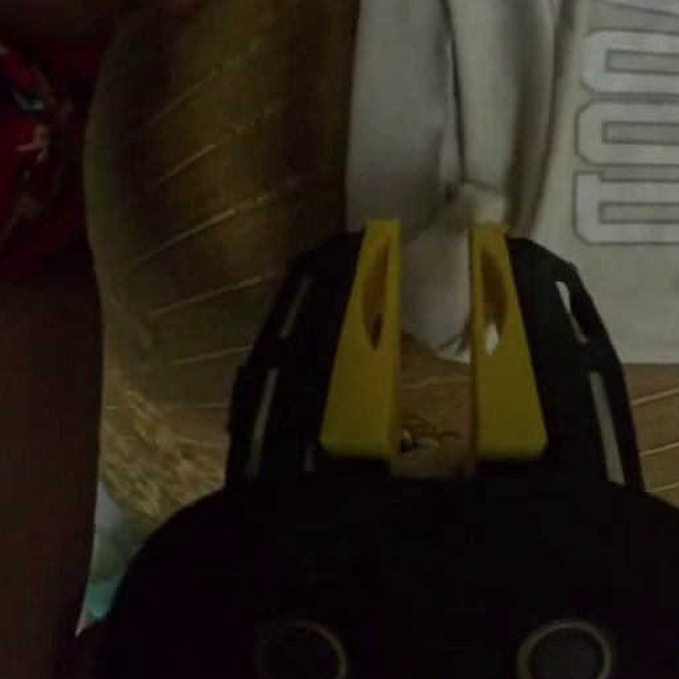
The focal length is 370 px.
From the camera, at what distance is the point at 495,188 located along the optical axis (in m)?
0.150

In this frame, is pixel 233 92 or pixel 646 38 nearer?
pixel 646 38

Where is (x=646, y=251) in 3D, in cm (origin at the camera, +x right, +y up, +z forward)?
(14.4, 3.4, 13.0)

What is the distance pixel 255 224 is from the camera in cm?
22.3

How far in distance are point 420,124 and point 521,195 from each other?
0.060 meters

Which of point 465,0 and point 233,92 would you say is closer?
point 465,0

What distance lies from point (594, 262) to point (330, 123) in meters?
0.155

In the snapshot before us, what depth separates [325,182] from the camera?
191mm

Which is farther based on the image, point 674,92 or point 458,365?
point 458,365

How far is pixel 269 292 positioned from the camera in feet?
0.794

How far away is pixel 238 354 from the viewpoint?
0.282m

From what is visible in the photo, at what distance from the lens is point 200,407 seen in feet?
1.114

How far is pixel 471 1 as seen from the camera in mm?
111

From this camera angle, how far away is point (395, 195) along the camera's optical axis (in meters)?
0.170

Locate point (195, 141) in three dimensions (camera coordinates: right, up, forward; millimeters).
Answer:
(-103, 122, 219)

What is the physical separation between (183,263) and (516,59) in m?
0.254

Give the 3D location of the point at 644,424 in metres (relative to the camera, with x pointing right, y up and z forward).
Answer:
(0.178, -0.065, 0.177)

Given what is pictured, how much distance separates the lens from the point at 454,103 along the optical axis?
0.456 feet

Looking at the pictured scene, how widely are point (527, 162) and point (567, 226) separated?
3.7 centimetres

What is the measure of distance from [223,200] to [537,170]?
19.0cm

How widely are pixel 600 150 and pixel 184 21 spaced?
0.889 ft
